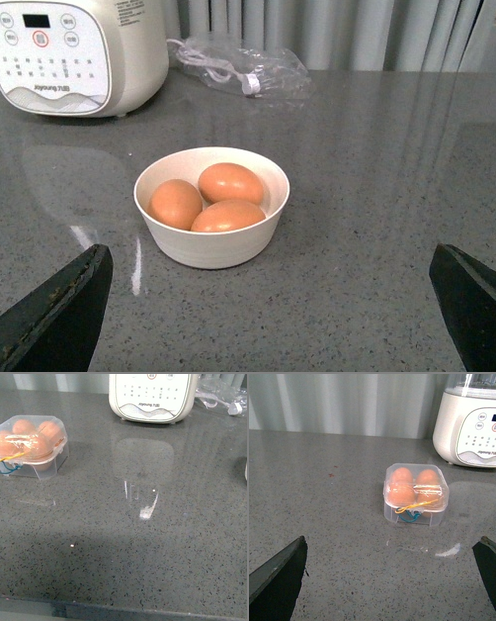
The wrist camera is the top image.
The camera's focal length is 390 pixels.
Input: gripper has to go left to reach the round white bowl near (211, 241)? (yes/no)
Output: Yes.
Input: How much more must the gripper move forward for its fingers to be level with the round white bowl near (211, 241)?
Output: Approx. 125mm.
